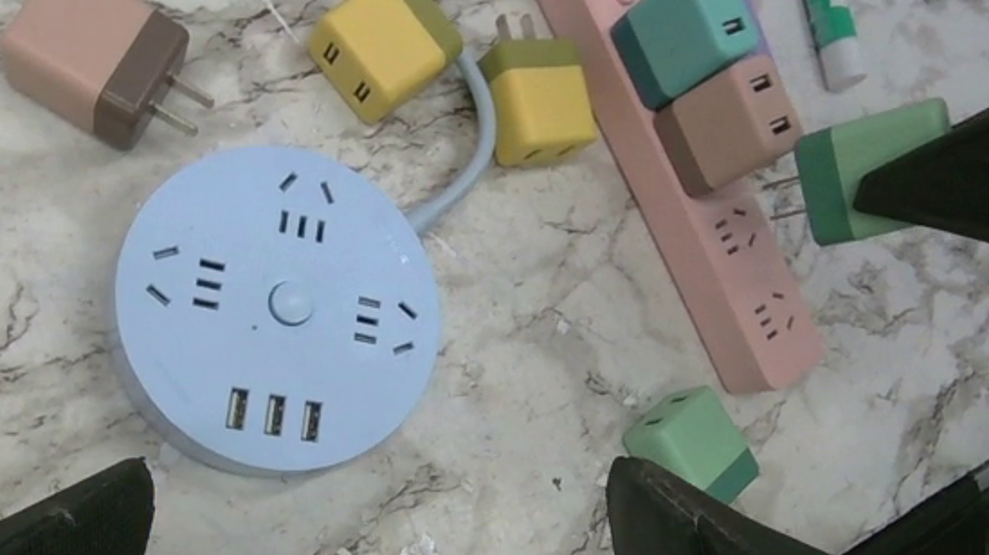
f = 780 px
**Would turning the camera to the left make the green cube at column 683, row 435 drift toward the edge of the frame?**
Yes

**If you scanned the image starting at its right edge, which would you reach last, the white power strip at column 274, row 285 or the green cube at column 683, row 435?**
The white power strip

